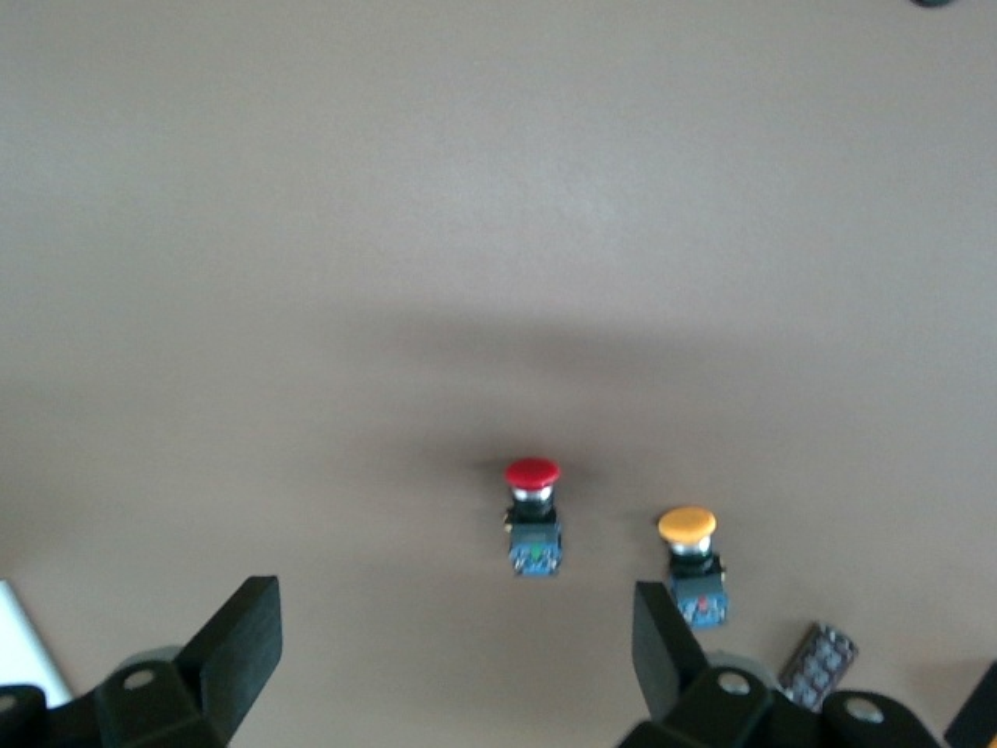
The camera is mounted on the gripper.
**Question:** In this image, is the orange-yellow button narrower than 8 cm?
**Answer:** Yes.

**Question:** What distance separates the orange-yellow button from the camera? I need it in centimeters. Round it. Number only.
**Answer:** 41

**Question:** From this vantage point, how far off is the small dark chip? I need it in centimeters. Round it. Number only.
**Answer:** 43

